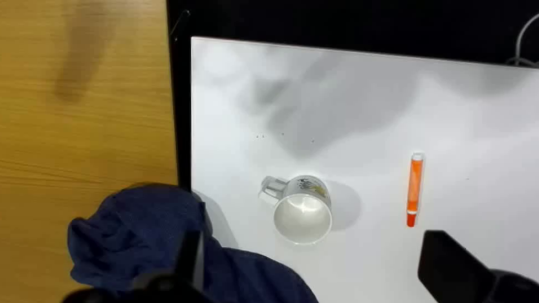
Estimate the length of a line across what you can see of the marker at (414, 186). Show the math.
Actual size: about 13.0 cm
Endpoints: (411, 227), (417, 152)
Size in the image = sqrt((417 - 411)^2 + (227 - 152)^2) = 75 px
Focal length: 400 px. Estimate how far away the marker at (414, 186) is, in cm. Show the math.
Depth = focal length * actual size / size in the image = 400 * 13.0 / 75 = 69.3 cm
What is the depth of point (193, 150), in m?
0.72
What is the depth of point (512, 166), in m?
0.62
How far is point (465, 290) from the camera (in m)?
0.13
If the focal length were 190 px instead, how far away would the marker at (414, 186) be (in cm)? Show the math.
Depth = focal length * actual size / size in the image = 190 * 13.0 / 75 = 32.9 cm
